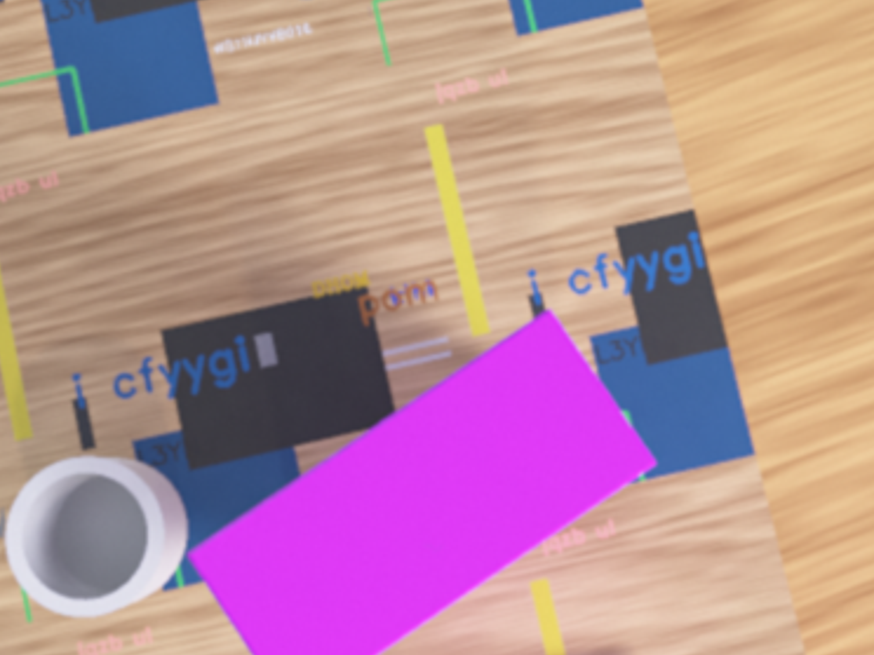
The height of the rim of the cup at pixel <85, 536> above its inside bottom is 3.6 cm.
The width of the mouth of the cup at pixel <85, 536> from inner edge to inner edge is 3.7 cm.
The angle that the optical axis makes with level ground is 85°.
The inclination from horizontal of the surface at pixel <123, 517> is 0°.
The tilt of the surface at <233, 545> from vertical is 89°.
